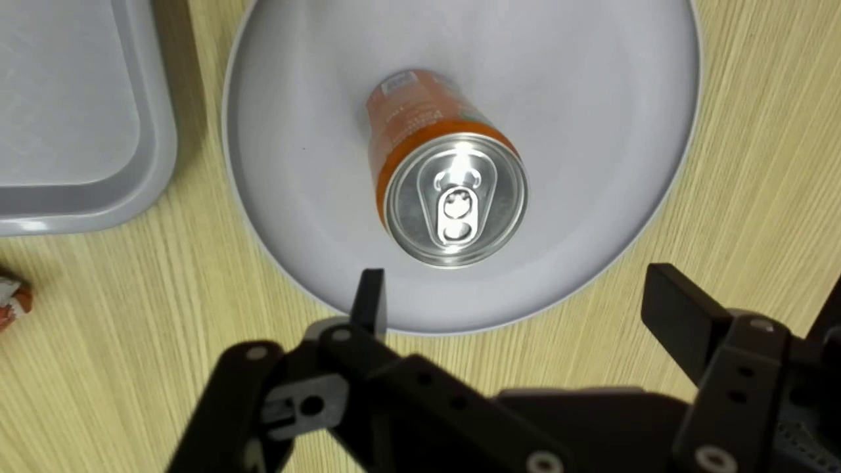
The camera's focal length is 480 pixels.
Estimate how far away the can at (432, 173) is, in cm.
17.1
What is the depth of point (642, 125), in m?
0.290
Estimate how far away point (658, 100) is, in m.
0.282
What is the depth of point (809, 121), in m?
0.317
